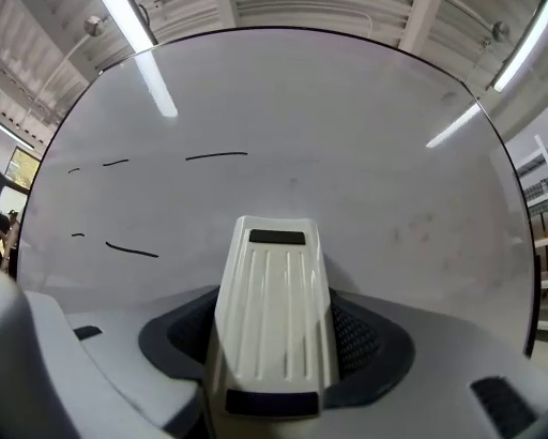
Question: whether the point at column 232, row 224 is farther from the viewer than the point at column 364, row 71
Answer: no

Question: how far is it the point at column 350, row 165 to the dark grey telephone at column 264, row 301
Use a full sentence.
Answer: I can't tell, because I don't see any dark grey telephone.

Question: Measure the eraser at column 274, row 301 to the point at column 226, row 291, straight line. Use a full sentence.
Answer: In the real scene, the eraser at column 274, row 301 and the point at column 226, row 291 are separated by 2.6 centimetres, point to point.

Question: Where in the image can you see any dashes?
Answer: column 215, row 154

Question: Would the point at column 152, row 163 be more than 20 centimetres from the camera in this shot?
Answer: no

